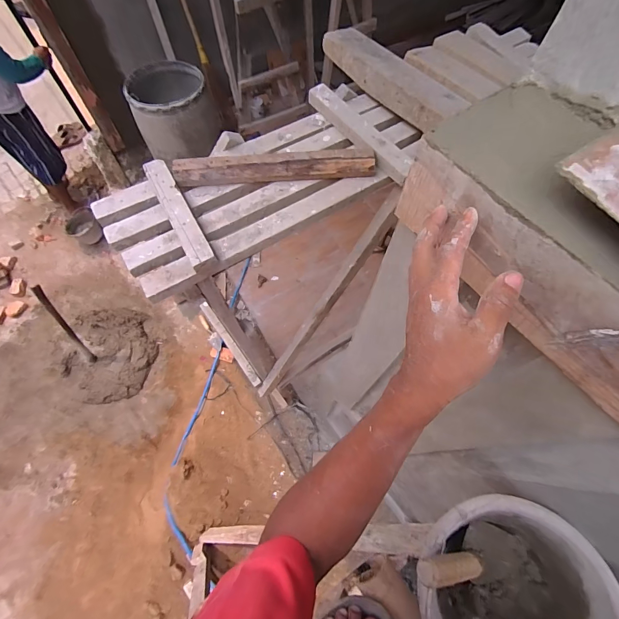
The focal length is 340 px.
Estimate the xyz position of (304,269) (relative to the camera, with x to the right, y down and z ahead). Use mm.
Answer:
(-36, -273, 2284)

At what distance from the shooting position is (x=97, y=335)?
2162mm

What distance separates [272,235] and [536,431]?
62.4cm

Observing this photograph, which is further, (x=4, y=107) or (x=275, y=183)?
(x=4, y=107)

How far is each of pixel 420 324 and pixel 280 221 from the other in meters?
0.611

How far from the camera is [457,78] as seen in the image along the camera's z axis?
34.77 inches

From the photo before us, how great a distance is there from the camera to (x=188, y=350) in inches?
86.06

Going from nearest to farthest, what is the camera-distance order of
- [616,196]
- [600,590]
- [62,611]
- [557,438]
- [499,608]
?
[616,196]
[557,438]
[600,590]
[499,608]
[62,611]

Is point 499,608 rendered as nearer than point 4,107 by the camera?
Yes

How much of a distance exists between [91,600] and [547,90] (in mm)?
2286

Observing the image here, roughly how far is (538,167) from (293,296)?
1.950m

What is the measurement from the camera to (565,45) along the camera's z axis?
258 mm

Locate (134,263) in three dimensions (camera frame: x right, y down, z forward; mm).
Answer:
(-395, -104, 762)

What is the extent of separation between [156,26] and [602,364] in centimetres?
275.1

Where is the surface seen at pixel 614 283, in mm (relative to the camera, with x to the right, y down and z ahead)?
(204, -18, 226)

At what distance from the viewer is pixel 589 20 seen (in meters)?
0.241

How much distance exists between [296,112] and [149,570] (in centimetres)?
268.0

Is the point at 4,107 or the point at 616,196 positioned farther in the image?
the point at 4,107

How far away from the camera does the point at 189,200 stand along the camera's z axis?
33.02 inches

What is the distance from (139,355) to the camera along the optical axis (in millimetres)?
2109

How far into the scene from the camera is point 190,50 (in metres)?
2.170

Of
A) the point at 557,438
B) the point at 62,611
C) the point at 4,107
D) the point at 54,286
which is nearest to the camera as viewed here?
the point at 557,438

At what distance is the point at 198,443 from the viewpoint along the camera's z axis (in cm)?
178.9
